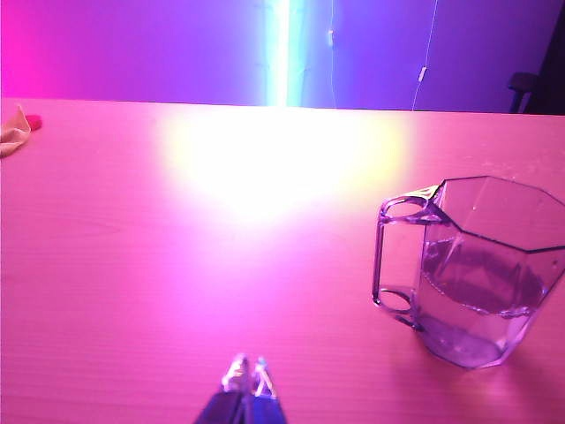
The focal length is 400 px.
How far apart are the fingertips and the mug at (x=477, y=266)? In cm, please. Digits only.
16.2

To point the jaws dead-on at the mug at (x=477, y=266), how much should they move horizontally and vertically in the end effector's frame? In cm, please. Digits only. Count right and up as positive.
10.8, -5.0

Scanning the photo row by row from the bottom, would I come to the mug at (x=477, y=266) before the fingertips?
no

